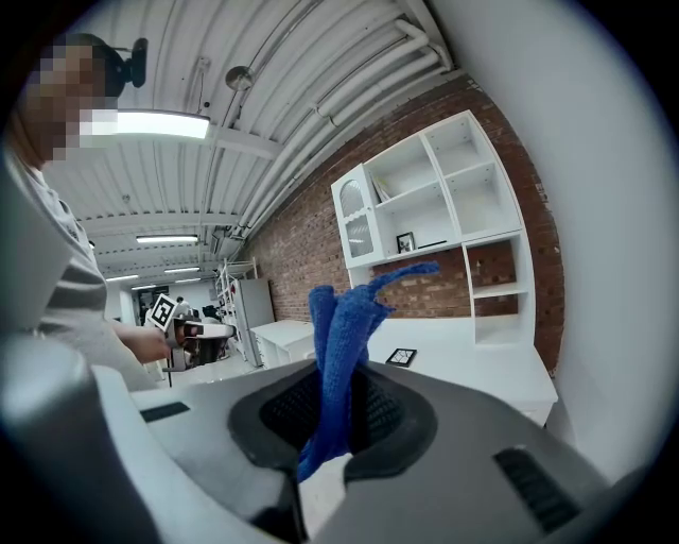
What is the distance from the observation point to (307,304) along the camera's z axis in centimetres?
199.4

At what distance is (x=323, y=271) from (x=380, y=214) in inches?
37.86

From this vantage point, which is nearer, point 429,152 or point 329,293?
point 329,293

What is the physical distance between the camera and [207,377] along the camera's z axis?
194.9 centimetres

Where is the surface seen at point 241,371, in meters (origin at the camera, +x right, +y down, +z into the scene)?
(-1.623, 1.557, 2.205)

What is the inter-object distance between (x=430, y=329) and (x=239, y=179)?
2863 mm

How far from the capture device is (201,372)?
207.6 cm

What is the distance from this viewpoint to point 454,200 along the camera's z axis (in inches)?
30.28

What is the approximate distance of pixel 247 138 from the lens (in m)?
1.23

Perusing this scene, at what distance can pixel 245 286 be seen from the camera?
7.715 ft

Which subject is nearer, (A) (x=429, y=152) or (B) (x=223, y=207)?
(A) (x=429, y=152)

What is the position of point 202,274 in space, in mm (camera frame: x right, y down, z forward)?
(-3928, -92, 3785)

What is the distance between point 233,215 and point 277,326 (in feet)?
7.87

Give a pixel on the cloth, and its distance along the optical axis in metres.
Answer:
[337,360], 0.072 metres

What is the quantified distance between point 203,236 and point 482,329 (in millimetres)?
4779

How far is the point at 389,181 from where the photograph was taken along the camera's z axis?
102.0cm

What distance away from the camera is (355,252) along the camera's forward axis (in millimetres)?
1029

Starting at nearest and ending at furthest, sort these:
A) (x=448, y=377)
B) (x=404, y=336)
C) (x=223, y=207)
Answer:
(x=448, y=377) < (x=404, y=336) < (x=223, y=207)
